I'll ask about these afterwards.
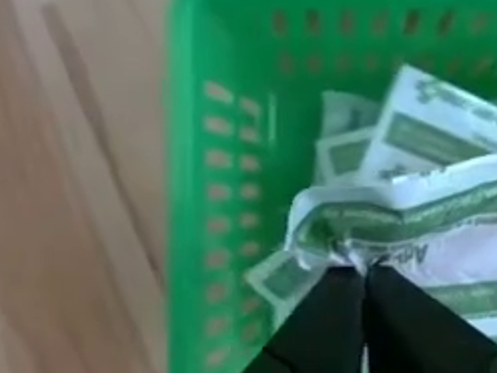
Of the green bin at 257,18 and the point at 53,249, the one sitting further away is the point at 53,249.
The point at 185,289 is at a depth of 4.9 in.
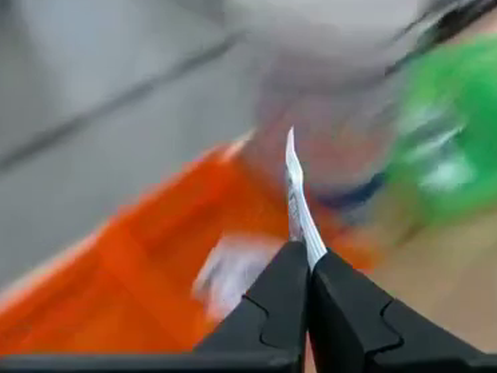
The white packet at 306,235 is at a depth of 4.2 in.
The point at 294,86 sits 9.4 in from the camera.
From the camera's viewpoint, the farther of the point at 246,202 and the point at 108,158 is the point at 108,158.
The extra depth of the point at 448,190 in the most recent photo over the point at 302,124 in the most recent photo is 2.1 in.
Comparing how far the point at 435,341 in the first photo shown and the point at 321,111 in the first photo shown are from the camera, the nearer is the point at 435,341 in the first photo shown.
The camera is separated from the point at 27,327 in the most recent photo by 11.1 in.
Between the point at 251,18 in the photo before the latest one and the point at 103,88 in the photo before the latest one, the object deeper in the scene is the point at 103,88 in the photo before the latest one.
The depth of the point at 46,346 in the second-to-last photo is 7.3 in.
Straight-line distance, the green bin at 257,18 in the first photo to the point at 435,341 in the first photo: 3.2 in.
